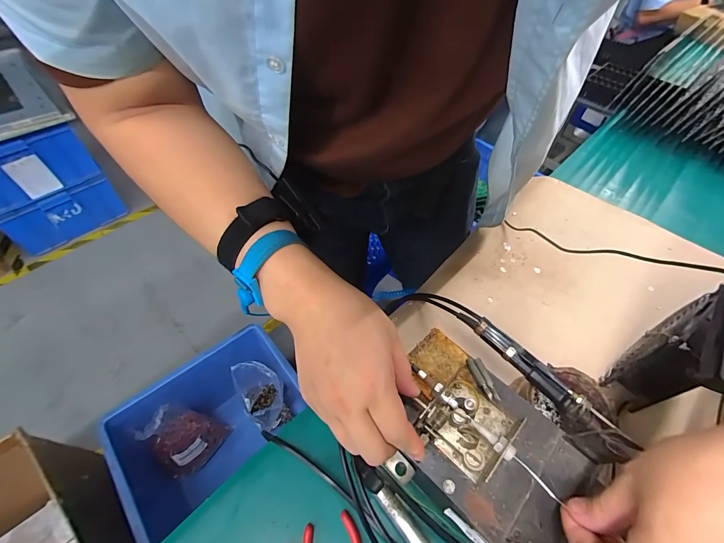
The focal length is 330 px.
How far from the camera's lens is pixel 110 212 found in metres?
1.458

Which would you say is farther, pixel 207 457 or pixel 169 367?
pixel 169 367

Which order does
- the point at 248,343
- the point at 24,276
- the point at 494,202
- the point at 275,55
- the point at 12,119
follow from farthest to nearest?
1. the point at 24,276
2. the point at 12,119
3. the point at 248,343
4. the point at 494,202
5. the point at 275,55

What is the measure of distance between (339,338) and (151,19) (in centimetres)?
22.7

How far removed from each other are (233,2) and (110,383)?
1.276m

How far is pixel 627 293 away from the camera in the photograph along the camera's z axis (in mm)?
472

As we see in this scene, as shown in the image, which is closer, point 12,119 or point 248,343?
point 248,343

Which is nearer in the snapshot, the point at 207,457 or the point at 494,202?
the point at 494,202

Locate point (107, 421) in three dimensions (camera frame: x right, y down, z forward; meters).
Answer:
(-0.585, 0.345, 0.769)

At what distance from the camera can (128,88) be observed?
0.867 feet

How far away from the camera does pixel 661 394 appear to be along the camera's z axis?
338 millimetres

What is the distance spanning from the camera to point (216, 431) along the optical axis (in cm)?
96.2

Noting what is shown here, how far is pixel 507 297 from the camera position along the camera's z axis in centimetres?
45.4

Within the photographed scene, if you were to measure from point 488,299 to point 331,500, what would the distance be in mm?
300

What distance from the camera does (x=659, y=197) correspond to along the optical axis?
0.588m

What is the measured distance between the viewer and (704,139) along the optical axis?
655 mm

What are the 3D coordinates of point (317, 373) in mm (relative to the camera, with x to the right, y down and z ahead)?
(-33, 76, 251)

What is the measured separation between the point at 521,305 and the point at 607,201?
0.299 meters

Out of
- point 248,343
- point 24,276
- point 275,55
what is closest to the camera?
point 275,55

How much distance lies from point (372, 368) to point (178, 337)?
1.176 meters

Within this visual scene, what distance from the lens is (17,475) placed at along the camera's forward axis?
2.471 feet

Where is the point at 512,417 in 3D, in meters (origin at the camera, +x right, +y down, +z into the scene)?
(0.133, 0.129, 0.296)

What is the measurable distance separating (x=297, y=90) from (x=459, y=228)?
45.7cm
